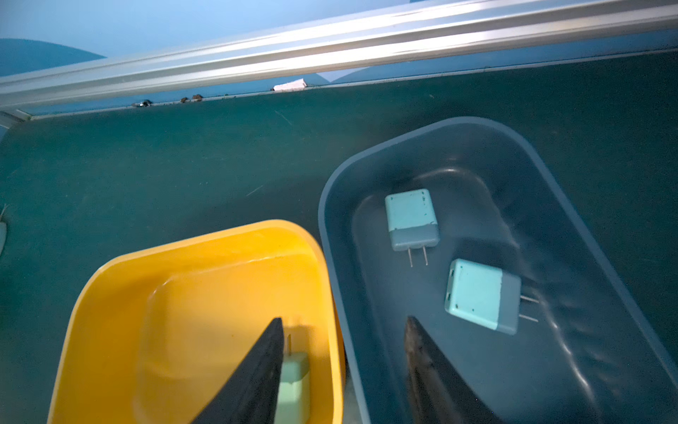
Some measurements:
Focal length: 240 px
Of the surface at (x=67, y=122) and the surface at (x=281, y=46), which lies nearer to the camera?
The surface at (x=281, y=46) sits closer.

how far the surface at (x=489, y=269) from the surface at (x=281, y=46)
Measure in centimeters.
roughly 27.2 centimeters

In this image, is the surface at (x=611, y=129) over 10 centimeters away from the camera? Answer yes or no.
yes

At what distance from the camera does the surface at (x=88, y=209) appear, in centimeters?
That's 34.6 centimeters.

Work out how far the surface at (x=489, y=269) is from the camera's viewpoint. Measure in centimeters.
18.6 centimeters or so.

